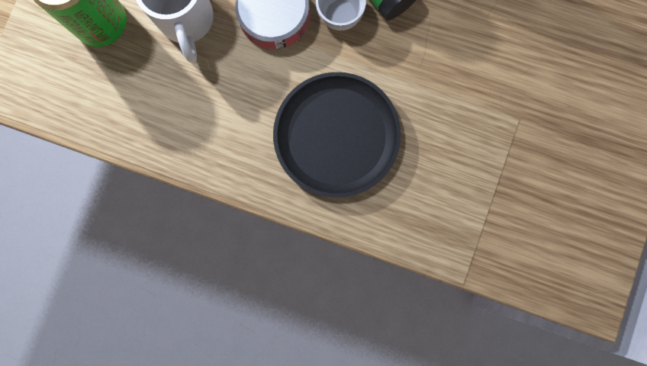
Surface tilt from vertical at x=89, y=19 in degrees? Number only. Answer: 0
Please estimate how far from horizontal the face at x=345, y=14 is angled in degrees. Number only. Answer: 0
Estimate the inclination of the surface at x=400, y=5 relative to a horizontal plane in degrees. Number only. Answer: 89
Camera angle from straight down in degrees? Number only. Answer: 7
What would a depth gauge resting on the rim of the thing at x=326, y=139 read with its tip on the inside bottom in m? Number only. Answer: 0.012
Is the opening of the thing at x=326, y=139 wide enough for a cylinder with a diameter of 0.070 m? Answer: Yep
